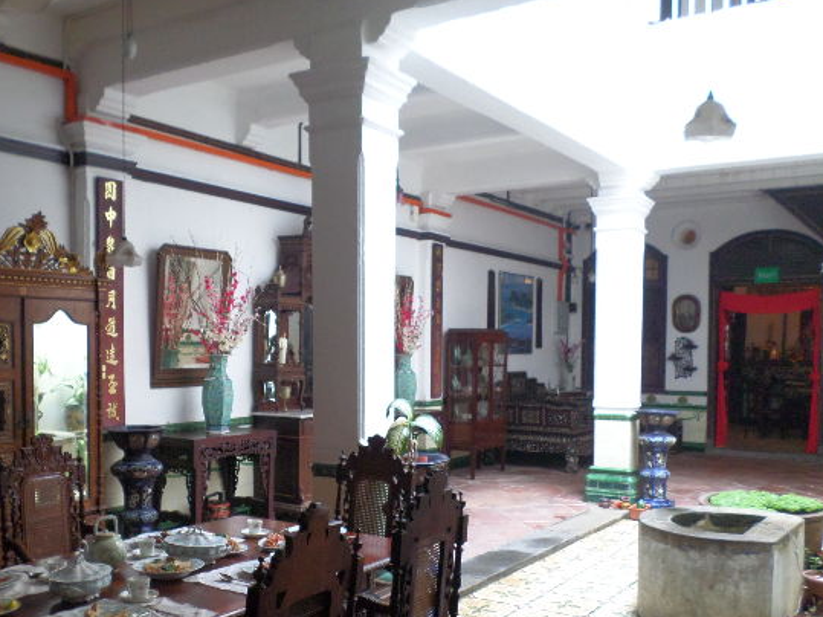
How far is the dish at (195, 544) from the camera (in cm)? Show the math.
Edges: (163, 538), (228, 548)
True span ≈ 22.9 cm
Apparent span = √((228 - 163)² + (548 - 538)²) = 66 px
Focal length ≈ 810 px
Distance from the camera = focal length × true span / apparent span = 810 × 22.9 / 66 = 281.0 cm
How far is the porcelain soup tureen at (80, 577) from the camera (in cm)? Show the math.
Edges: (47, 577), (112, 577)
True span ≈ 19.1 cm
Apparent span = 112 - 47 = 65 px
Distance from the camera = focal length × true span / apparent span = 810 × 19.1 / 65 = 238.0 cm
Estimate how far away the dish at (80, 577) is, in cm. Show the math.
Edges: (47, 577), (112, 577)
True span ≈ 19.2 cm
Apparent span = 112 - 47 = 65 px
Distance from the camera = focal length × true span / apparent span = 810 × 19.2 / 65 = 239.3 cm
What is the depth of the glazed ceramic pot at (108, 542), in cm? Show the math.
Edges: (113, 514), (113, 569)
True span ≈ 19.2 cm
Apparent span = 569 - 514 = 55 px
Distance from the camera = focal length × true span / apparent span = 810 × 19.2 / 55 = 282.8 cm
